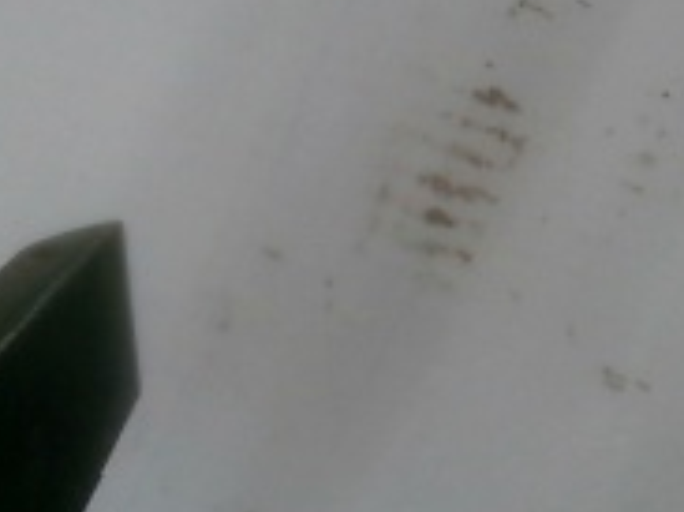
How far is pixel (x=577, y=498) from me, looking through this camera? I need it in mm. Looks like 275mm.
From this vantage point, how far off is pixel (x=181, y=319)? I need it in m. It's 0.297m away.
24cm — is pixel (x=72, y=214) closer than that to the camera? No.
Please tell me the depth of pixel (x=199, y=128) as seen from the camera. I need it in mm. It's about 296mm away.
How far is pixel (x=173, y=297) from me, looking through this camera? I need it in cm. It's about 29.8cm away.
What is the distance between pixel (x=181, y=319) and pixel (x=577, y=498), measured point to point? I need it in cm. They're about 15.2cm apart.
